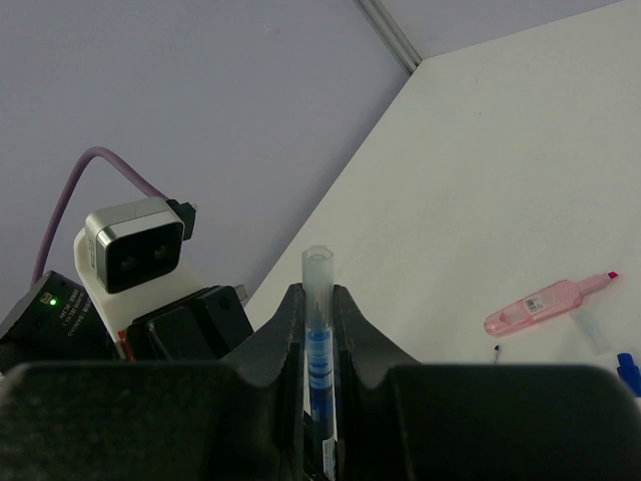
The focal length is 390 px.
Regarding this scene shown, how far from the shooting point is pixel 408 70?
2.812ft

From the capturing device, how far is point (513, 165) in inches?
18.95

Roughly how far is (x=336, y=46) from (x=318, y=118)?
143 mm

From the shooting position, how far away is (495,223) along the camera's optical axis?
449mm

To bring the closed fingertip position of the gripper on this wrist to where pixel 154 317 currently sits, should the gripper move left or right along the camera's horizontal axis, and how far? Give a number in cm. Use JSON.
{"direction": "left", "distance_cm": 8.6}

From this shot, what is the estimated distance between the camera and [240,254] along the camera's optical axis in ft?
2.49

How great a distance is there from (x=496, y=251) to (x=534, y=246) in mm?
39

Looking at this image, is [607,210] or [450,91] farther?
[450,91]

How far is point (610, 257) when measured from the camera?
34.0 cm

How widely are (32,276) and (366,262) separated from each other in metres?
0.51

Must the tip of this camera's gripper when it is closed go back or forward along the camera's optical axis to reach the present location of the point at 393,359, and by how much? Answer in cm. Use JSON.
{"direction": "back", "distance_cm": 6.9}

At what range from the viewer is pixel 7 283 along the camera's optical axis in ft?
1.92

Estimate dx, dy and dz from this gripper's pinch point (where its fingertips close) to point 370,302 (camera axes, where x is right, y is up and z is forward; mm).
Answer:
(62, -56, 370)

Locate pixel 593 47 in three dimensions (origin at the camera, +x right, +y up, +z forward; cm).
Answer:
(35.0, 25.7, 50.5)

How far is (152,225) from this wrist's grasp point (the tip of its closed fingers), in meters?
0.10

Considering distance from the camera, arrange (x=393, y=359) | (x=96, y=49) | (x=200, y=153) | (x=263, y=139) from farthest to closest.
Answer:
1. (x=263, y=139)
2. (x=200, y=153)
3. (x=96, y=49)
4. (x=393, y=359)

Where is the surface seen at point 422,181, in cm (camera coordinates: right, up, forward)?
(14.7, 9.5, 59.2)

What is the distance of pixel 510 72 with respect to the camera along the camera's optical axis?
597mm

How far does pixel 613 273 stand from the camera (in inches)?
12.76

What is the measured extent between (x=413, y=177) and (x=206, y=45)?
41.0 cm

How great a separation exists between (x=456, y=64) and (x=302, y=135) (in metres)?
0.32

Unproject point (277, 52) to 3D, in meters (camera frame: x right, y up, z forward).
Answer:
(-0.085, 0.352, 0.714)

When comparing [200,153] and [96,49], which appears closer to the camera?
[96,49]

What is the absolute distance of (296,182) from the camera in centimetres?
78.6

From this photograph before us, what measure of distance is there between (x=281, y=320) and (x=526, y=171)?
0.45 m

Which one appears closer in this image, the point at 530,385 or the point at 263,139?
the point at 530,385

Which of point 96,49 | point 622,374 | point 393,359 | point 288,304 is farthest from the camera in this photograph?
point 96,49
